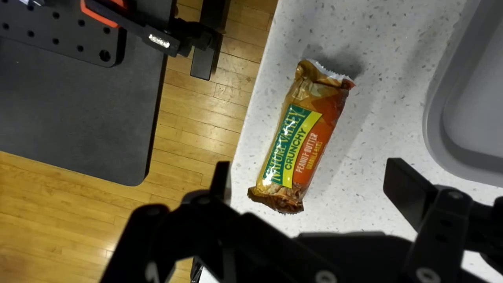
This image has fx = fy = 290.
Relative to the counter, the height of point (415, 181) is 111 millimetres.
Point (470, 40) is 17 millimetres above the counter.
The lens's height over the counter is 227 millimetres.
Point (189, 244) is 146 millimetres above the counter.
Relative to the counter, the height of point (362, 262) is 162 millimetres.
